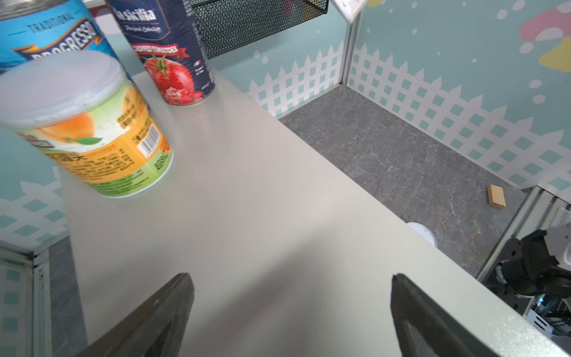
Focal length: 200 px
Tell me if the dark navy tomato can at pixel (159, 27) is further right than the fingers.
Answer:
no
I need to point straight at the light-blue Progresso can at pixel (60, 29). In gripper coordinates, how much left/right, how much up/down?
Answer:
left: 0.173m, up: 0.110m
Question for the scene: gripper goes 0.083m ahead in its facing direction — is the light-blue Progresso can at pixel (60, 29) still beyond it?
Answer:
yes
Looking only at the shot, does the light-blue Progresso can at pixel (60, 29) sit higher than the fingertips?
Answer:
yes
